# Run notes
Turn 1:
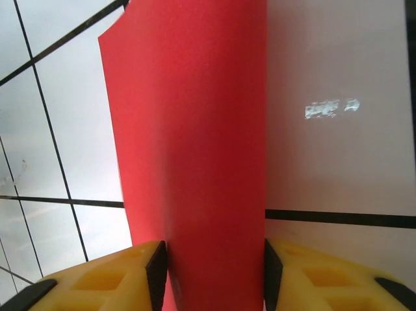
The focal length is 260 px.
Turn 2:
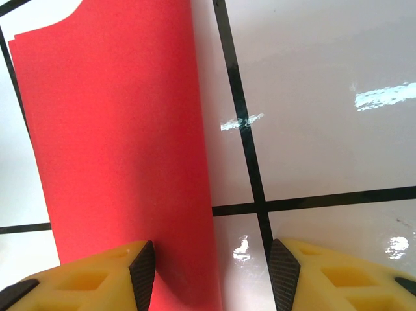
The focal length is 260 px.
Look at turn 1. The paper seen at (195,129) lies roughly 1.8 inches from the fingertips.
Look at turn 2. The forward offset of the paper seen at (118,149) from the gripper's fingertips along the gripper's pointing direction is 1.0 inches.
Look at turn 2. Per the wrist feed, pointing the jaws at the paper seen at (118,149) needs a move up.
